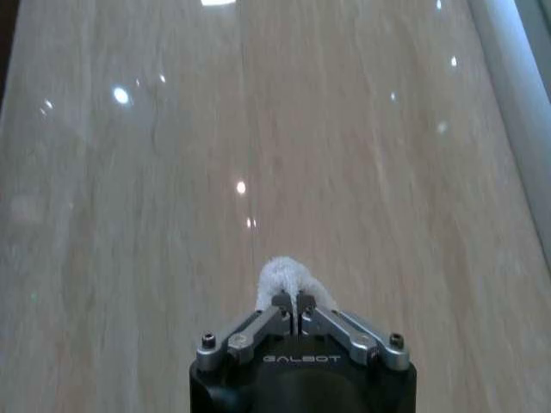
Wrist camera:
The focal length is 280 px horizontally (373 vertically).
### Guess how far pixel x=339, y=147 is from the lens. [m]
0.290 meters.

